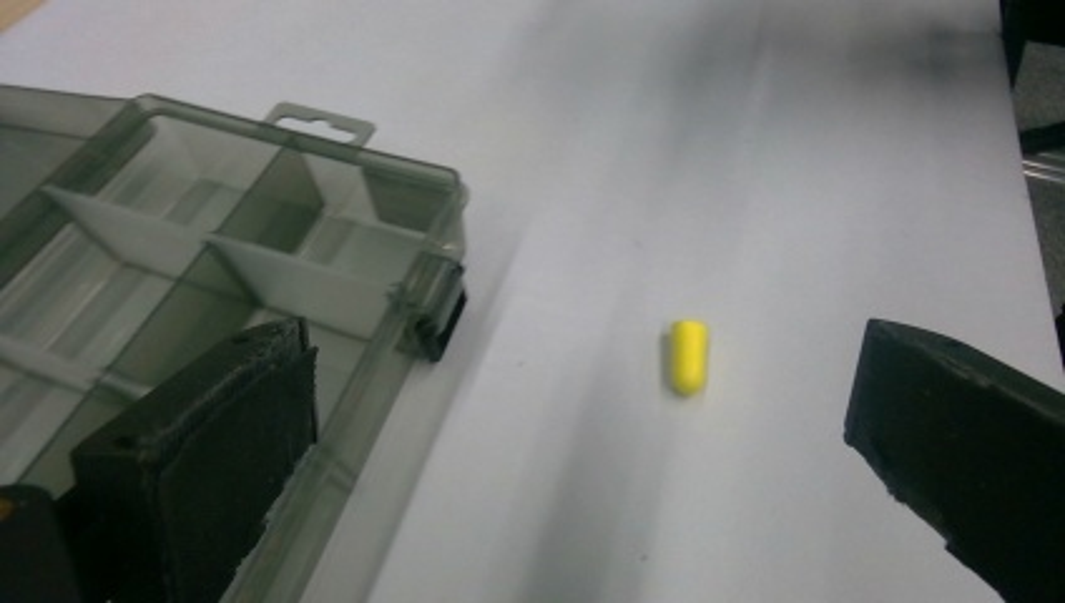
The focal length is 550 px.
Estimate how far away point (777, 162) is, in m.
0.246
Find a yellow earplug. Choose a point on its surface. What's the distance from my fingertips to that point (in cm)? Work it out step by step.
Where the fingertips would meet: pixel (579, 337), depth ≈ 11.4 cm
Yellow earplug: pixel (689, 332), depth ≈ 18.8 cm
Forward = object depth - fingertip depth = 18.8 - 11.4 = 7.4 cm
Right of the fingertips ≈ 4.4 cm
Down from the fingertips ≈ 0.3 cm
Straight-line distance = sqrt(forward^2 + right^2 + down^2) = sqrt(7.4^2 + 4.4^2 + 0.3^2) = 8.6 cm
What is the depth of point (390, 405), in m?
0.179
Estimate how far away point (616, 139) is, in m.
0.252
